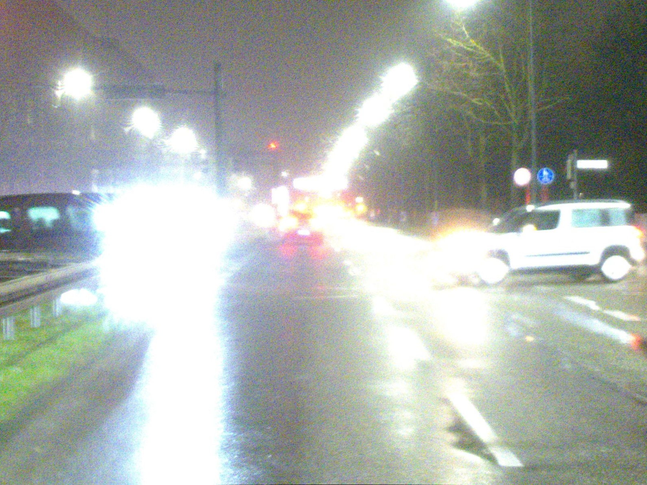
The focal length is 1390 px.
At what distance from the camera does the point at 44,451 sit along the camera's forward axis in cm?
899

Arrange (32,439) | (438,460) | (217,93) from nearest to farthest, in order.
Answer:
1. (438,460)
2. (32,439)
3. (217,93)

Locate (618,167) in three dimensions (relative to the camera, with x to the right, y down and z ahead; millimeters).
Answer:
(9774, -2475, 45920)

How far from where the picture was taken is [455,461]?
873 centimetres

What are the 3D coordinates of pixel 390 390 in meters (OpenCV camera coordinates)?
(0.58, 1.27, 11.96)

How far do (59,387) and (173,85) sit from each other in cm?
3524

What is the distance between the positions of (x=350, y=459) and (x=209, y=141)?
3375cm

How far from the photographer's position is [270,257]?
4238cm

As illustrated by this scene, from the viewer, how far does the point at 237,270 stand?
42.2 meters

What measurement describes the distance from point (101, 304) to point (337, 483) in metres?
10.9

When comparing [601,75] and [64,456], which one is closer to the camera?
[64,456]

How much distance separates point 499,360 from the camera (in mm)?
14296

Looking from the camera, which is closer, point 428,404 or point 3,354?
point 428,404

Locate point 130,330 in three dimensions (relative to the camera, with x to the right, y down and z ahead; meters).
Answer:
(-2.20, 0.99, 15.77)

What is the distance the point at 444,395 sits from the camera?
1193 centimetres

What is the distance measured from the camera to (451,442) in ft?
31.1

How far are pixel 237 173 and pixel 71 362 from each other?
1180 inches

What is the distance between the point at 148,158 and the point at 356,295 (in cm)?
1929

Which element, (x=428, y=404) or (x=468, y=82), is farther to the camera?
(x=468, y=82)

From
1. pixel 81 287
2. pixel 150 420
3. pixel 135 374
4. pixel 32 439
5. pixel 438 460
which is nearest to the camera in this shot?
pixel 438 460

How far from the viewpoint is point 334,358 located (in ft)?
48.0

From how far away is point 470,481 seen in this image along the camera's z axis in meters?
8.11

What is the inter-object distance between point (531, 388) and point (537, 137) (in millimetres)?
41359
